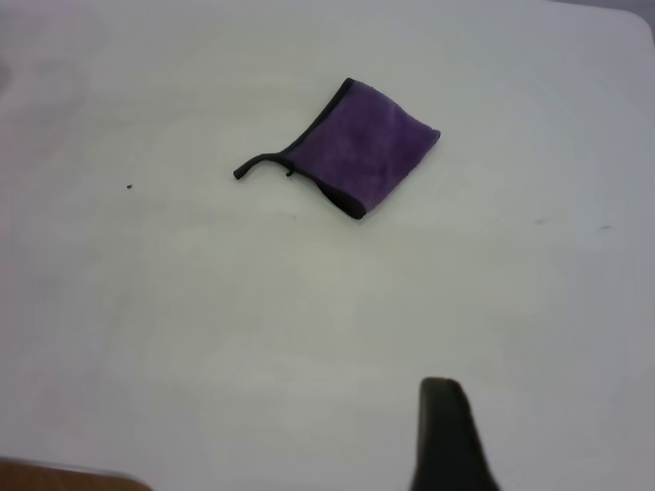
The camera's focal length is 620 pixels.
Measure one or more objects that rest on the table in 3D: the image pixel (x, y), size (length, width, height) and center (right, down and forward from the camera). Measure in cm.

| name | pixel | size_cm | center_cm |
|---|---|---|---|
| purple cloth | [363, 144] | [15.2, 12.1, 1.7] | [1.4, -8.8, 58.6] |

